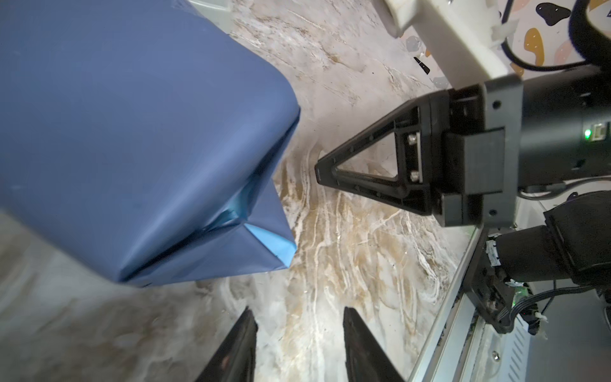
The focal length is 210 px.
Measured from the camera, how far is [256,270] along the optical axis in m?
0.17

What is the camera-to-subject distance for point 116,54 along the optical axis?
98 mm

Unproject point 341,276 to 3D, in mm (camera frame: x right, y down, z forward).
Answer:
(38, 65, 200)

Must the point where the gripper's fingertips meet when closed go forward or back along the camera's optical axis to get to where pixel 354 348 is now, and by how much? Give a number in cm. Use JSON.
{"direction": "back", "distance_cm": 2.1}

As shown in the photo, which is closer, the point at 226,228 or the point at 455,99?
the point at 455,99

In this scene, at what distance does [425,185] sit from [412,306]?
0.15 meters

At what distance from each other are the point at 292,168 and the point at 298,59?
0.555 ft

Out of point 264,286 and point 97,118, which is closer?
point 97,118

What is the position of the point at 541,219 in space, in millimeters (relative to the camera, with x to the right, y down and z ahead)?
(519, 34, 459)

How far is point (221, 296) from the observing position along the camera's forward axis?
152 mm

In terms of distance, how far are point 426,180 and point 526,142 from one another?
46mm

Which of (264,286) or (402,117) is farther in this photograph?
(264,286)

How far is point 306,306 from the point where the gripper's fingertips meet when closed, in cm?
8.6

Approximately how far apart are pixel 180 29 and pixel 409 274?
0.28m

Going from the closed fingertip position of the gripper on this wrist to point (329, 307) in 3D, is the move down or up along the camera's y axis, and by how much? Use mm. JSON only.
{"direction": "down", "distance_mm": 33}

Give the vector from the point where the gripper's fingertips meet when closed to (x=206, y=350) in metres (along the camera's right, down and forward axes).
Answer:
(-0.060, 0.038, 0.043)

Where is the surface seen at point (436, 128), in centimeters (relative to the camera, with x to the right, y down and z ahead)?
(7.4, -3.8, 11.7)

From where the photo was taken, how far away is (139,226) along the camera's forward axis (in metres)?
0.08

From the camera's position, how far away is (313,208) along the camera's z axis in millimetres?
213

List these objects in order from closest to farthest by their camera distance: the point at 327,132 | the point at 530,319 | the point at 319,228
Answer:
the point at 319,228 → the point at 327,132 → the point at 530,319

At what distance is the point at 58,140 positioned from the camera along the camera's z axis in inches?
3.08

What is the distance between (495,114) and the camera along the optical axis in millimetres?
90

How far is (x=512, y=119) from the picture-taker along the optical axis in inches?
3.50

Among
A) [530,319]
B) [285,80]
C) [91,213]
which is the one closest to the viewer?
[91,213]

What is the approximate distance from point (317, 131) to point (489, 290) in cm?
28.9

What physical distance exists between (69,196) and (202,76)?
77mm

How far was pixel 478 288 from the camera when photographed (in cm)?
26.6
